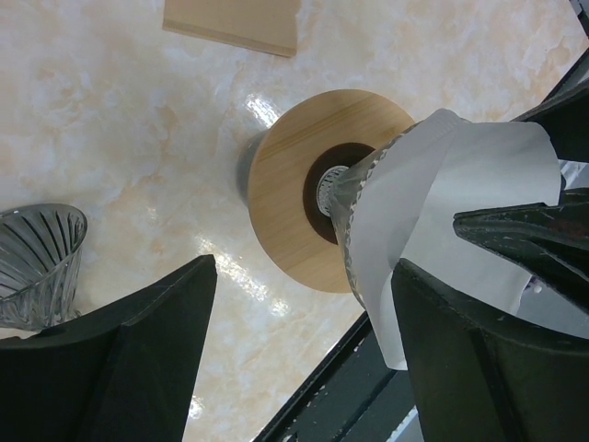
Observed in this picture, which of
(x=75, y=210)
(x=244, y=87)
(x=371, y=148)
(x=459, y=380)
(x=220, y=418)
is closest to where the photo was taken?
(x=459, y=380)

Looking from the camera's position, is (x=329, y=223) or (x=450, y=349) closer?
(x=450, y=349)

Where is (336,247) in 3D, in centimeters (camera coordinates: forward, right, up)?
(21.3, 2.2, -1.5)

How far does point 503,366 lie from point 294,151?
0.502 ft

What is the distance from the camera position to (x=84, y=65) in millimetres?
281

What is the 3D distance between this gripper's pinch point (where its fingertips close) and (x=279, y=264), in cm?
5.7

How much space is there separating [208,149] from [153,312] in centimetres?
24.9

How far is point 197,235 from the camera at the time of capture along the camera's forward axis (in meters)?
0.327

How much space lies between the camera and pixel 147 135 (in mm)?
302

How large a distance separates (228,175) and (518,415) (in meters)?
0.295

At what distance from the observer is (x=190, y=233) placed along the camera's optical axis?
1.067 feet

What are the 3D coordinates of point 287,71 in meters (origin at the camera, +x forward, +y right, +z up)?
(0.331, -0.011, 0.139)

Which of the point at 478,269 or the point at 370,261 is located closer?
the point at 370,261

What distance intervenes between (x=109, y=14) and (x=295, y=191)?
0.735 ft

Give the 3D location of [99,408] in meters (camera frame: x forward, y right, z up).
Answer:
(0.068, -0.038, -0.036)

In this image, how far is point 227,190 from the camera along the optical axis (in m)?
0.330

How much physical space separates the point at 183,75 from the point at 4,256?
0.663ft

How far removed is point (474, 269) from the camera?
16.1 cm

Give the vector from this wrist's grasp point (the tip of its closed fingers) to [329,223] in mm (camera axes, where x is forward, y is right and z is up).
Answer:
(62, 16, 18)

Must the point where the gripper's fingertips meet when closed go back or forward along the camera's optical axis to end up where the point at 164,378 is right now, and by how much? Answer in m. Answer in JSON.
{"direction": "back", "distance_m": 0.052}

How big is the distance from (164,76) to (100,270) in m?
0.173

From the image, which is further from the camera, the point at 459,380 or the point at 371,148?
the point at 371,148

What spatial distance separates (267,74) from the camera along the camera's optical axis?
1.070ft

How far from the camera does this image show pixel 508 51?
40.5 centimetres

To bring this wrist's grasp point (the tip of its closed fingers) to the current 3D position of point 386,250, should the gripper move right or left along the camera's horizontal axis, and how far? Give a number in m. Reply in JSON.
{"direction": "right", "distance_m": 0.033}

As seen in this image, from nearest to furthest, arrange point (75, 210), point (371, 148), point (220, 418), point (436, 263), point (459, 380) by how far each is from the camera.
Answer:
point (459, 380) → point (436, 263) → point (371, 148) → point (75, 210) → point (220, 418)

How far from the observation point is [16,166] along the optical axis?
0.276m
